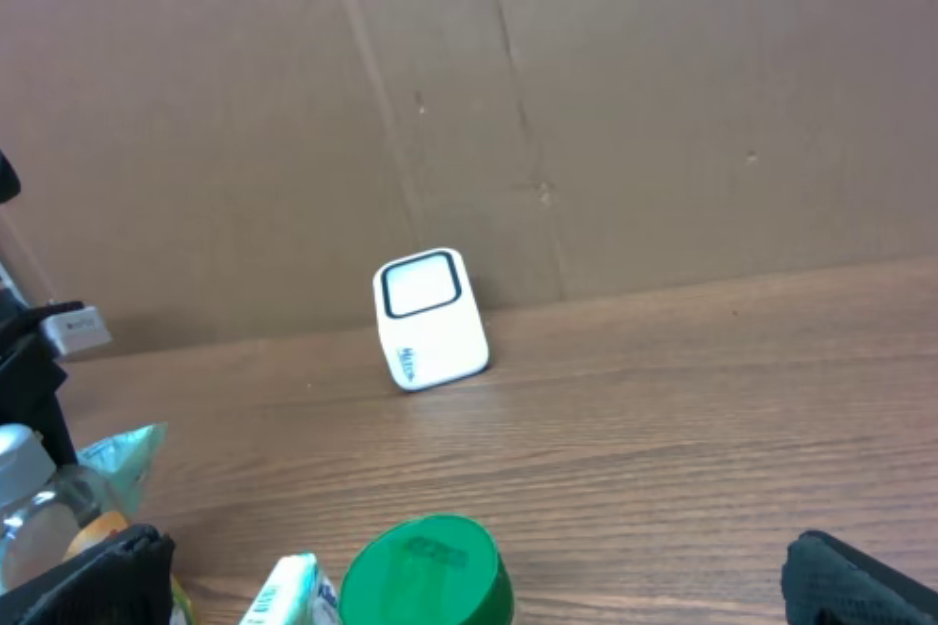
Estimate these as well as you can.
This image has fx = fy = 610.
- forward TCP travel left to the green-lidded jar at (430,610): 88 millimetres
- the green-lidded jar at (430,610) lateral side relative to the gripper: left
